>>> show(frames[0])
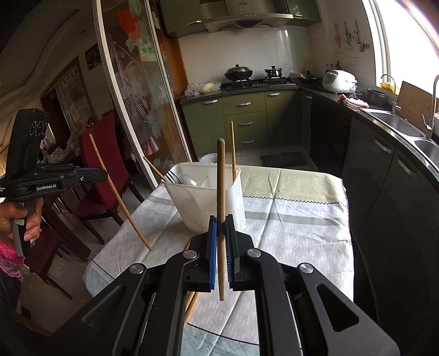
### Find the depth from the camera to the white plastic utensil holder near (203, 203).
It's about 29.4 cm away.

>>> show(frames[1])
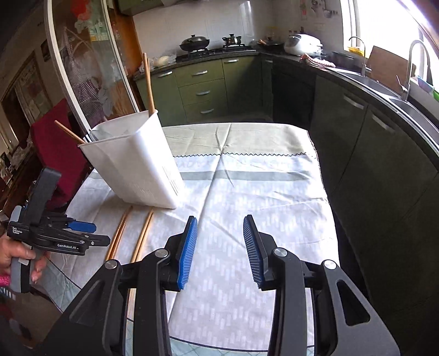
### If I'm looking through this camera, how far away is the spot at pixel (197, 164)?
Roughly 35.2 cm.

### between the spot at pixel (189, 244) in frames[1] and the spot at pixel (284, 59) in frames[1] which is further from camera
It would be the spot at pixel (284, 59) in frames[1].

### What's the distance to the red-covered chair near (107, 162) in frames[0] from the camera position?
101.8 cm or so.

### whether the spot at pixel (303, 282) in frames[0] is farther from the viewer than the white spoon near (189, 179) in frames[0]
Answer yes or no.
no

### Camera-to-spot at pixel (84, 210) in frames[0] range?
Roughly 101.1 cm from the viewpoint.

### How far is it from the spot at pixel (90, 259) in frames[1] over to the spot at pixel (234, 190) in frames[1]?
Close to 30.8 cm.

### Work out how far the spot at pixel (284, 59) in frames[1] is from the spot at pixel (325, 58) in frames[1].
It comes to 35.3 cm.

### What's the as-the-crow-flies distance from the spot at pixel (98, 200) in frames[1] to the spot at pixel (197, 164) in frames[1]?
Somewhere around 25.4 cm.

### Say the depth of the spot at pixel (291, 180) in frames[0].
Close to 46.4 cm.

